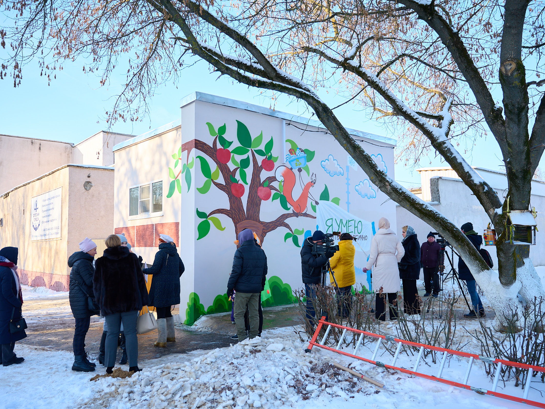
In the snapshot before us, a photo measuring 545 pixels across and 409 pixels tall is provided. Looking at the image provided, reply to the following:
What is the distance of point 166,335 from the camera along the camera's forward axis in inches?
245

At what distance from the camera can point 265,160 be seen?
9062 millimetres

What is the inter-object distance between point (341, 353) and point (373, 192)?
7692 millimetres

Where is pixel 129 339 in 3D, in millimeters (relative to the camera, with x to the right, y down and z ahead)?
(-1654, 1556, 4648)

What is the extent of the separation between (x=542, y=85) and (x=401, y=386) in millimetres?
4829

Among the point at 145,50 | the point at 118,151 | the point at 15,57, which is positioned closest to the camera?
the point at 15,57

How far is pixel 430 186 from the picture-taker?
14.9 m

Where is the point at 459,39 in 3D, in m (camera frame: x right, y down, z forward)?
(2.78, -2.45, 5.97)

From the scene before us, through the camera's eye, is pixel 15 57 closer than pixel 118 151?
Yes

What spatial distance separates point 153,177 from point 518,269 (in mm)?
7705

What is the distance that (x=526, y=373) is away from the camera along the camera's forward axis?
12.2ft

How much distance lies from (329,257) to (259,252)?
1.08m

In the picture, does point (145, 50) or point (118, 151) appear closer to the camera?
point (145, 50)

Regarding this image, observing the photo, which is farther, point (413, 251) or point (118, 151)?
point (118, 151)

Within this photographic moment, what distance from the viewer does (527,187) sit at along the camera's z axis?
5.60 meters

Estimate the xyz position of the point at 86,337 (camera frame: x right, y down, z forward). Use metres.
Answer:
(-3.03, 2.18, 6.57)

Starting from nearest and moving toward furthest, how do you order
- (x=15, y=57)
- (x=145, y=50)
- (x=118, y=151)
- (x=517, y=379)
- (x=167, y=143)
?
(x=517, y=379), (x=15, y=57), (x=145, y=50), (x=167, y=143), (x=118, y=151)

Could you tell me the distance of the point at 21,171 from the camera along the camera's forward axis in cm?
2581

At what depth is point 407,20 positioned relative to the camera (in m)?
7.67

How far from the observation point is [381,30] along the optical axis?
7.89 m

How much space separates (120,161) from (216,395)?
8.77 meters

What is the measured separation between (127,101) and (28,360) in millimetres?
4416

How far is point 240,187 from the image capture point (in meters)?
8.56
